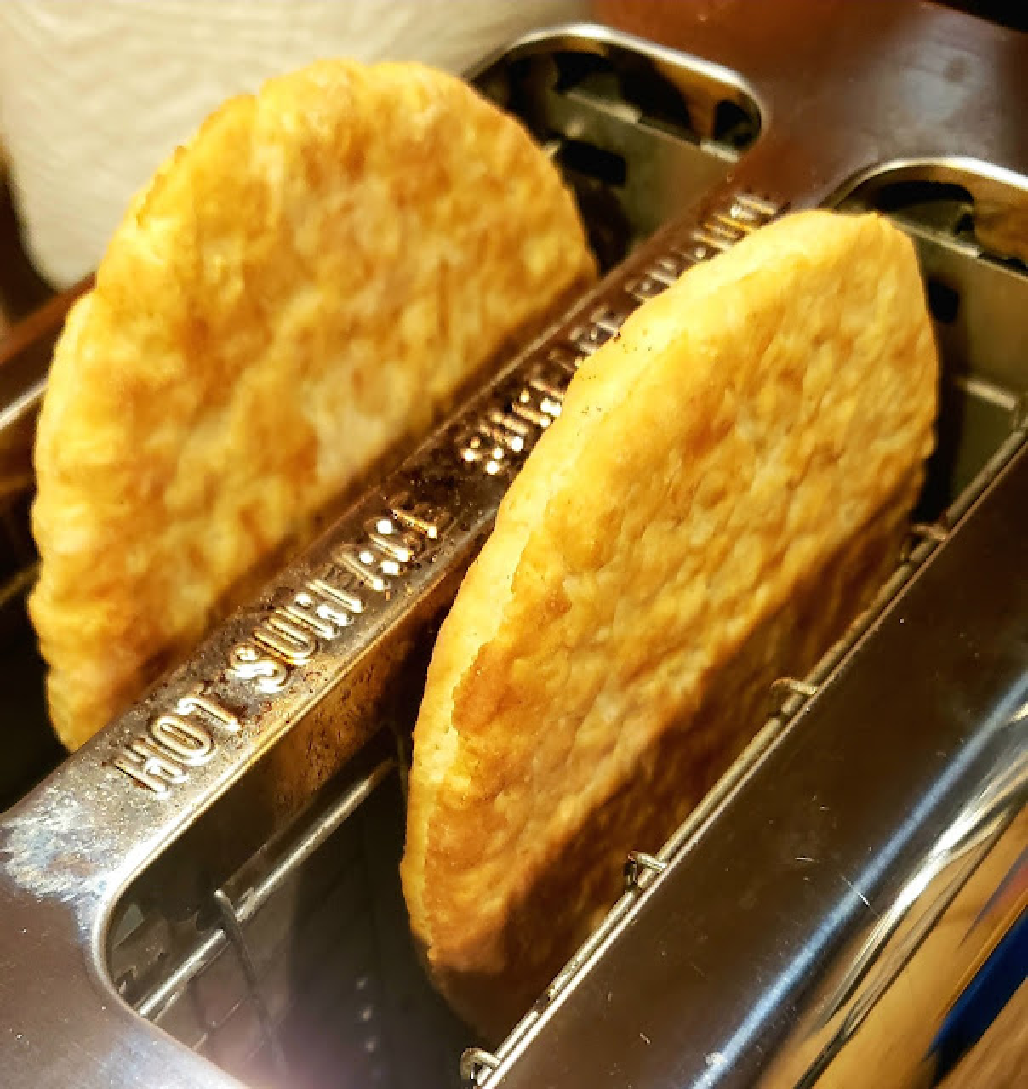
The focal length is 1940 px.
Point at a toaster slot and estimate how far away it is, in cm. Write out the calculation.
Position in the image: (625, 126)
Edges: (482, 68), (727, 171)
Span in the image = sqrt((727 - 482)^2 + (171 - 68)^2) = 266 px
Real span ≈ 3.7 cm
Distance = focal length * real span / span in the image = 1940 * 3.7 / 266 = 27.0 cm
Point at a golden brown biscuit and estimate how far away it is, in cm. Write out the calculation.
Position in the image: (662, 587)
Edges: (438, 975), (880, 220)
Span in the image = sqrt((880 - 438)^2 + (975 - 220)^2) = 875 px
Real span ≈ 8.8 cm
Distance = focal length * real span / span in the image = 1940 * 8.8 / 875 = 19.5 cm
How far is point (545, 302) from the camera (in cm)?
23.7
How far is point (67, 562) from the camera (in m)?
0.192
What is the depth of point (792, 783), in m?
0.185
